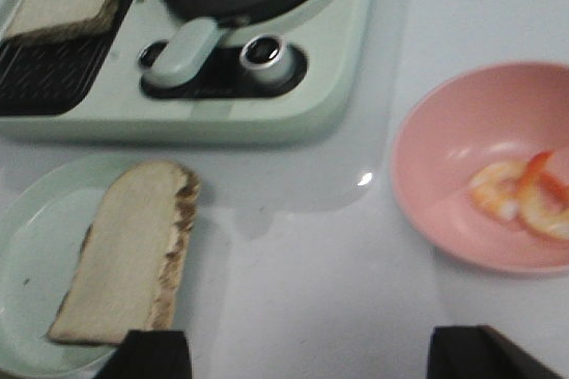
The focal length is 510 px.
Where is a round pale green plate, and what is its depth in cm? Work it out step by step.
Pixel: (28, 260)
Edge pixels: (35, 377), (61, 167)
Size in pixels = √((61 − 35)² + (377 − 167)²) = 212 px
Actual size ≈ 17.0 cm
Depth = focal length × actual size ÷ size in pixels = 510 × 17.0 ÷ 212 = 40.9 cm
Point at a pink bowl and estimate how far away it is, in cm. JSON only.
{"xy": [519, 110], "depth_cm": 30.5}
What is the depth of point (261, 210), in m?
0.370
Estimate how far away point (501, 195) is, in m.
0.304
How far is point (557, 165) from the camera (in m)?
0.301
